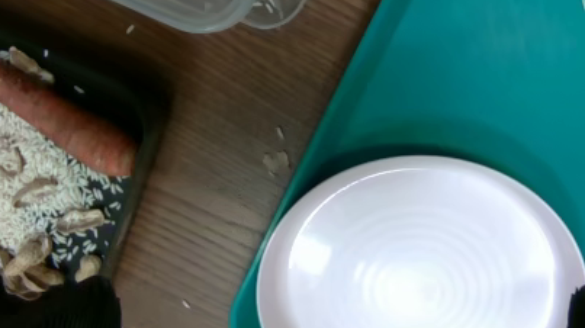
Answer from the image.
Straight-line distance, gripper fingertips to the large white plate at (423, 273)?

202 millimeters

Where does the carrot at (84, 134) sit laterally compared with the fingertips?

left: 139 millimeters

Compute the distance along the gripper's forward axis from the finger tips to the carrot at (84, 134).

154 millimeters

